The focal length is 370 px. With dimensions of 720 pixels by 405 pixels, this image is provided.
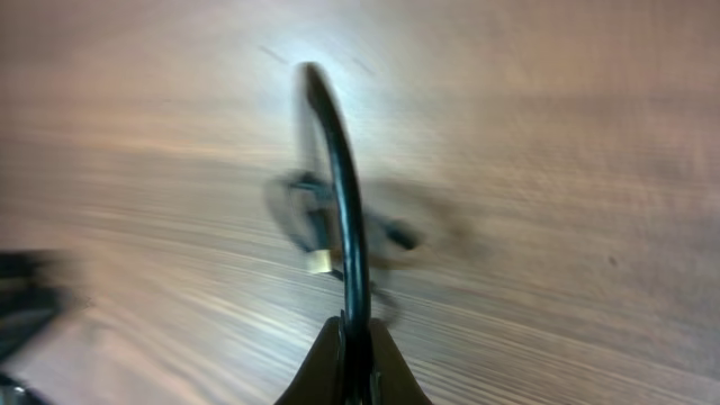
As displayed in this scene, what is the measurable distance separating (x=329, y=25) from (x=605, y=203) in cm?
19.7

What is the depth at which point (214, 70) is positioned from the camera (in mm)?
295

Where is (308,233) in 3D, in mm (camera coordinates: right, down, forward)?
(-36, 24, 273)

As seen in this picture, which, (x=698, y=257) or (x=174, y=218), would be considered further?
(x=174, y=218)

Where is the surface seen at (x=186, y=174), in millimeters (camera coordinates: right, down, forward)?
(-153, -24, 327)

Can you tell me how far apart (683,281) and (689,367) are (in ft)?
0.14

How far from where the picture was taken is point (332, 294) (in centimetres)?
27.3

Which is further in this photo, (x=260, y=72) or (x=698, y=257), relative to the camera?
(x=260, y=72)

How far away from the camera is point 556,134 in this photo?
19.3cm

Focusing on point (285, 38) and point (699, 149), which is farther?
point (285, 38)

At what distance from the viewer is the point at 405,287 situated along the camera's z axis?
245mm

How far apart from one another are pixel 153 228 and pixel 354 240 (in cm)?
33.9

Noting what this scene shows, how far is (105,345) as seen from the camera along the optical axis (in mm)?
436

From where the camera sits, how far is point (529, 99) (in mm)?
196

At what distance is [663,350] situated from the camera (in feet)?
0.61

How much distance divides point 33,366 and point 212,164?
506mm

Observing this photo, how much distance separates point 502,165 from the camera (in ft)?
0.68
